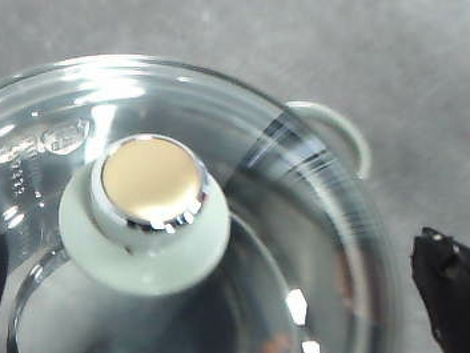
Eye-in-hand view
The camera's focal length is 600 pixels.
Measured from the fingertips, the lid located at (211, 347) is 9.8 in away.
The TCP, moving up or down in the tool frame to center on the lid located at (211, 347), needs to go 6.9 in down.
